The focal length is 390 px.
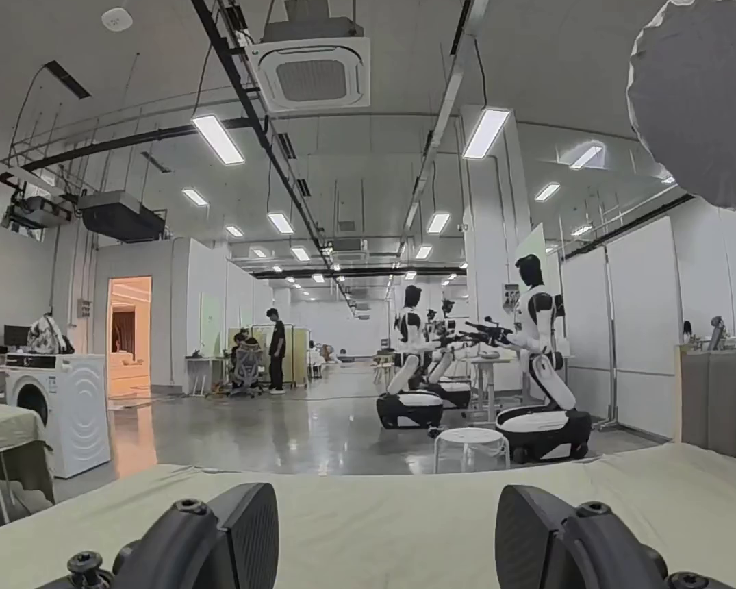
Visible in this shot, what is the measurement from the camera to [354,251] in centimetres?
912.1

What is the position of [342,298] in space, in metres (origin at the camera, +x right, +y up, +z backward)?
(-0.566, -0.096, -8.659)

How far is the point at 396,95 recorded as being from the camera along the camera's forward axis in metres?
6.380

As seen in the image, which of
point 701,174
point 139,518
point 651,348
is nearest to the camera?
point 139,518

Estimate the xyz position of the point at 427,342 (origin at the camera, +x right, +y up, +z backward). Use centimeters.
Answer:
(64.3, -52.0, -414.3)

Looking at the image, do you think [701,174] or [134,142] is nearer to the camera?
[701,174]

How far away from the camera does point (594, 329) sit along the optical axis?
359.4cm

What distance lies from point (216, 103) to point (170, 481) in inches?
254.01

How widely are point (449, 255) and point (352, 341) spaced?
3.031 metres

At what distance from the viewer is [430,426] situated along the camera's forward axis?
3915mm

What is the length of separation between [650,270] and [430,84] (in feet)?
16.275

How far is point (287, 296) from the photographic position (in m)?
8.567

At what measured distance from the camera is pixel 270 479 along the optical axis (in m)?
1.126

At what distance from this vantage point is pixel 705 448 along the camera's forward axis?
3.054 feet

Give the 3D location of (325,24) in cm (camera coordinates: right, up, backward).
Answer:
(-37.9, 230.7, -281.1)

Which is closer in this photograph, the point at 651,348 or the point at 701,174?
the point at 701,174

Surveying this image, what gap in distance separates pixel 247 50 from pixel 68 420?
3.087 metres

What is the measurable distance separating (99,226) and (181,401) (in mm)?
3612

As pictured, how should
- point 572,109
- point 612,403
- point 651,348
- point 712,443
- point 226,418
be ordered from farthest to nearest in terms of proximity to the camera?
1. point 572,109
2. point 226,418
3. point 612,403
4. point 651,348
5. point 712,443

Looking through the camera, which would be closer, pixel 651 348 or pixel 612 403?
pixel 651 348

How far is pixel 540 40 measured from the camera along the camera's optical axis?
465.9cm

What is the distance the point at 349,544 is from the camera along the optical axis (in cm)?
68.4

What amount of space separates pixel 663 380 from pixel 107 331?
896.7 centimetres
